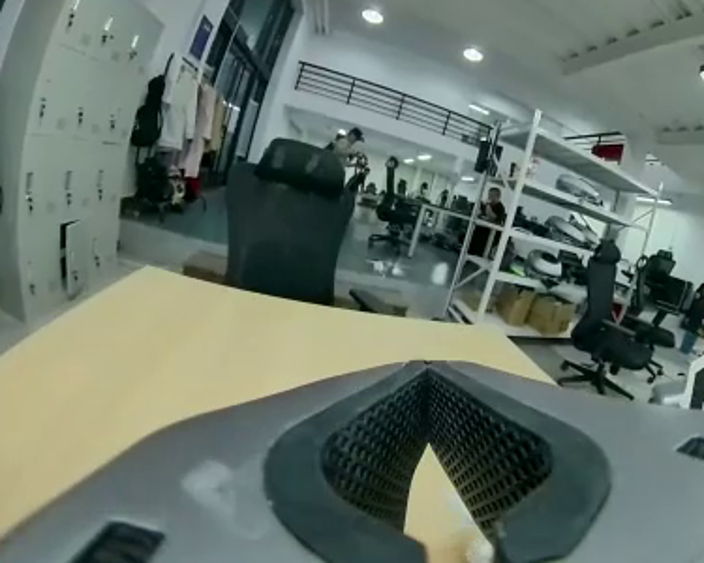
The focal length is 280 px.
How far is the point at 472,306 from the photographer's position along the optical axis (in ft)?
7.979

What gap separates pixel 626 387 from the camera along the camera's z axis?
153.2 centimetres

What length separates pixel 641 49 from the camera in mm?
913

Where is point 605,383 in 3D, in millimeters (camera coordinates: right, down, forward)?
(1741, 845, 1536)

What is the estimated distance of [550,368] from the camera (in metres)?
1.896

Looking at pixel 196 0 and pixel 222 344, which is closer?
pixel 222 344

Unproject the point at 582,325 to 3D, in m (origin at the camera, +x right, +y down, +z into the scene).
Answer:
(1.548, 0.379, 1.573)

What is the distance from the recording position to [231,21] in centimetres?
292.4

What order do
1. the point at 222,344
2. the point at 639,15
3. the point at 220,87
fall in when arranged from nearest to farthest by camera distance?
1. the point at 222,344
2. the point at 639,15
3. the point at 220,87

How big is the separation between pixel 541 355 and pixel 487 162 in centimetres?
179.2

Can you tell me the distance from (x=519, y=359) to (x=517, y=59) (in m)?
2.632

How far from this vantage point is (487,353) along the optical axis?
662mm

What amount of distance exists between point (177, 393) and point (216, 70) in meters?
4.570

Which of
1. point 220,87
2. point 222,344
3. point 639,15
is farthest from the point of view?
point 220,87

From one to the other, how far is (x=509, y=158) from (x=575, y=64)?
44.86 inches

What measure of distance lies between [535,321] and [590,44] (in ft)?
8.348

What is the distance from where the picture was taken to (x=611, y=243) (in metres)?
1.499

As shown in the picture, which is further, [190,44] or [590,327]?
[190,44]

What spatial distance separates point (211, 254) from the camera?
7.572ft

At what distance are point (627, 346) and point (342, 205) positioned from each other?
1.976 metres

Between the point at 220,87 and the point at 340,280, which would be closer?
the point at 340,280

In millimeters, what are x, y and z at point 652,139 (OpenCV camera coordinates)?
(3627, -1610, 1958)

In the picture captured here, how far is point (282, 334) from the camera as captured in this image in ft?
1.925
